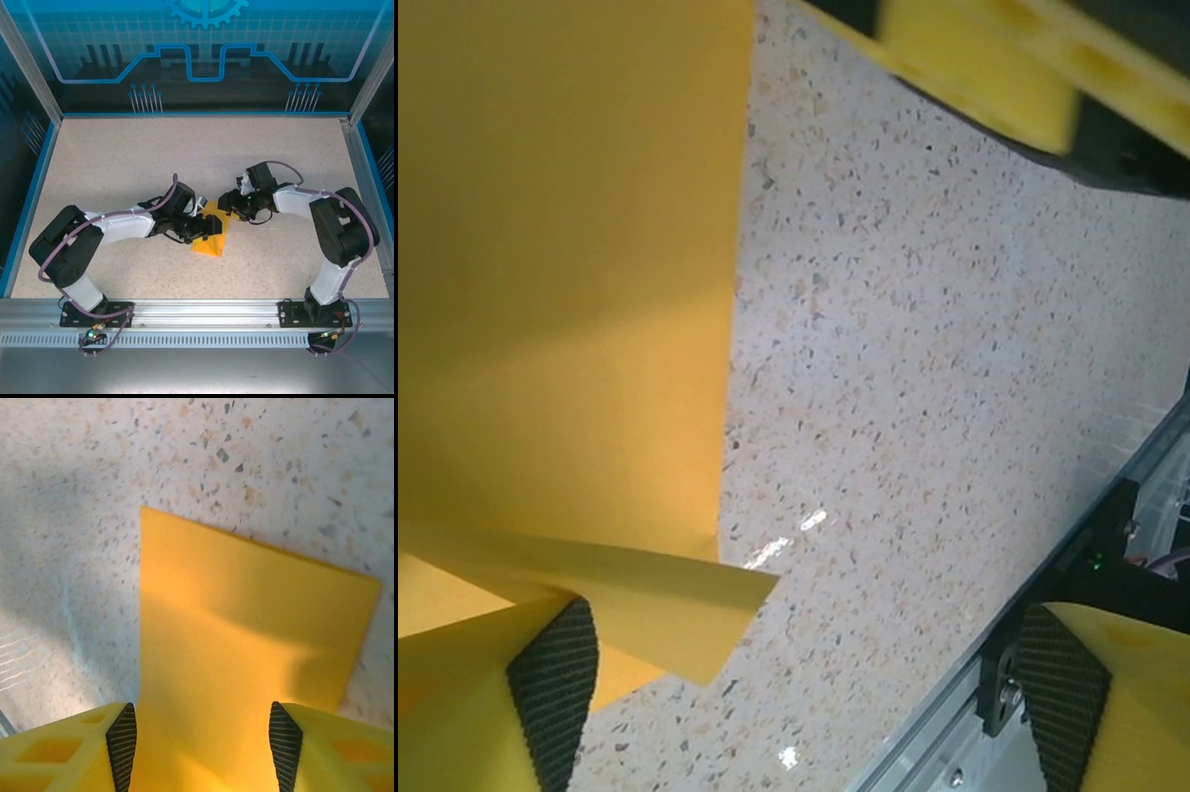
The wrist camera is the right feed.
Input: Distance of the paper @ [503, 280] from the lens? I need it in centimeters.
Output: 10.2 centimeters
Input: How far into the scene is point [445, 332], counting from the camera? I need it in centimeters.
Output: 9.8 centimeters
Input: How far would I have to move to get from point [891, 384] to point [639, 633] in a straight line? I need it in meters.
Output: 0.108 meters
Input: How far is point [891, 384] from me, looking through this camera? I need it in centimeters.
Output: 19.4 centimeters
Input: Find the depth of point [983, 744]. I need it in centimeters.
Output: 36.0 centimeters
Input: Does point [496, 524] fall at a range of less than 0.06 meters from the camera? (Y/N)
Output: N
